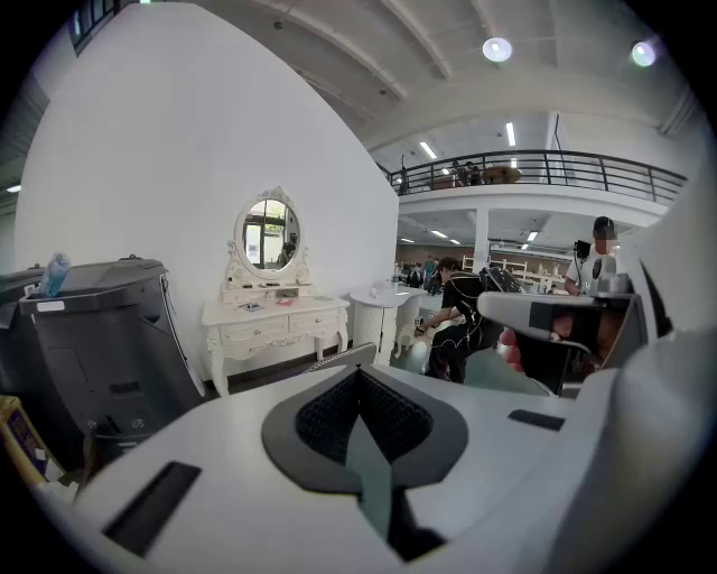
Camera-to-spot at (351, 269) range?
1.81 m
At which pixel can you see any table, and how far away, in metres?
(276, 326), 0.93 m
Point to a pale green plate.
The camera can't see the pale green plate from here.
